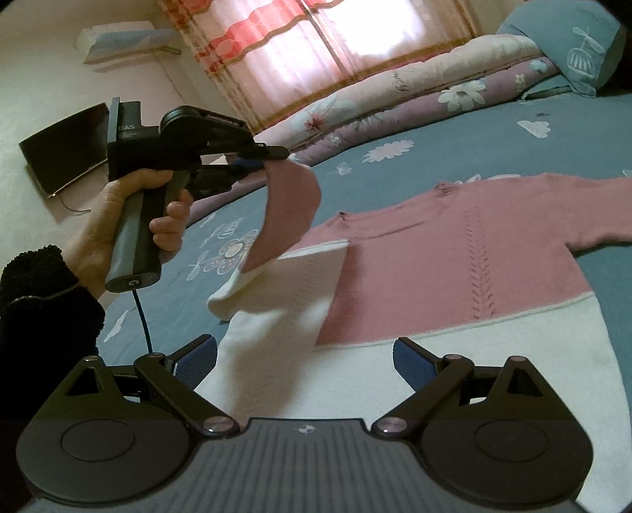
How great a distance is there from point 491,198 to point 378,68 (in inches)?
85.78

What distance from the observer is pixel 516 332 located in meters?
0.195

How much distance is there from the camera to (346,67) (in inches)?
75.69

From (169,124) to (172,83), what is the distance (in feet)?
9.112

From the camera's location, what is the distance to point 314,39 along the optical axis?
1.816m

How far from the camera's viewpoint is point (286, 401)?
27.1 centimetres

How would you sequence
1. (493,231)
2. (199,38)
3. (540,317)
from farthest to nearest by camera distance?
1. (199,38)
2. (493,231)
3. (540,317)

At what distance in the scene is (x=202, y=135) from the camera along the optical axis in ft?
0.784

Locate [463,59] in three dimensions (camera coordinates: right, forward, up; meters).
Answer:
(0.501, 0.659, 0.681)

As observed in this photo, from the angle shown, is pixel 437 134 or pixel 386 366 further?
pixel 437 134

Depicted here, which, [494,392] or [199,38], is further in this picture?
[199,38]

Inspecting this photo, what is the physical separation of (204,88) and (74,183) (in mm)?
1649

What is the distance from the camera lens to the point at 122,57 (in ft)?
5.443

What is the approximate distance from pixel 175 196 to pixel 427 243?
29.6cm

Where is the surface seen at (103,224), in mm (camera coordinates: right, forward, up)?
(-170, 200, 39)

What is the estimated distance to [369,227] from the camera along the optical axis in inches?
18.12

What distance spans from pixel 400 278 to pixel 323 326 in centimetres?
10.6

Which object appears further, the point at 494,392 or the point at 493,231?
the point at 493,231

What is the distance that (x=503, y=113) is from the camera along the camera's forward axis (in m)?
0.590

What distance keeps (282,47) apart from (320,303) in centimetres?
248.6

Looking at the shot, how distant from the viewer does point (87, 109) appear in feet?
4.460

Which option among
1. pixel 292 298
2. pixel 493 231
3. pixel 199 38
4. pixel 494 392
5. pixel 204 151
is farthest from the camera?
pixel 199 38

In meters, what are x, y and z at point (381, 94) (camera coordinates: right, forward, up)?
(0.245, 0.815, 0.581)
